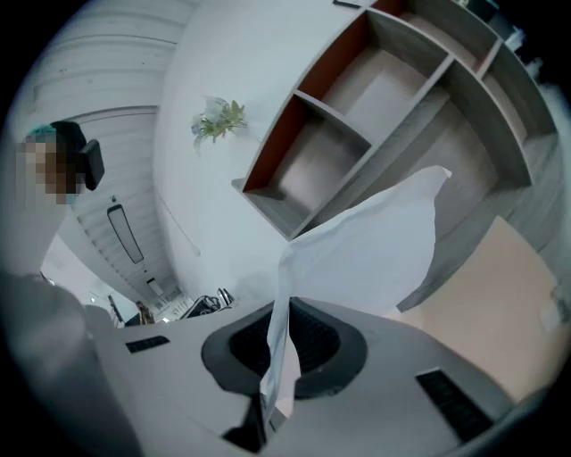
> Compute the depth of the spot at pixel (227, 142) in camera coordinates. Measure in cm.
About 51.5 cm.
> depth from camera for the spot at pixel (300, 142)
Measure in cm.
Looks like 38.4 cm.
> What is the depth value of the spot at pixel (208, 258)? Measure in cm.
Close to 108.3 cm.
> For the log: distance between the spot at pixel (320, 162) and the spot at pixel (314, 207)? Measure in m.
About 0.149 m apart.
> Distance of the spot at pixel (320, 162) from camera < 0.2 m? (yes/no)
No
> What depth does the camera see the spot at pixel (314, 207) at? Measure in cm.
Looks like 45.7 cm.
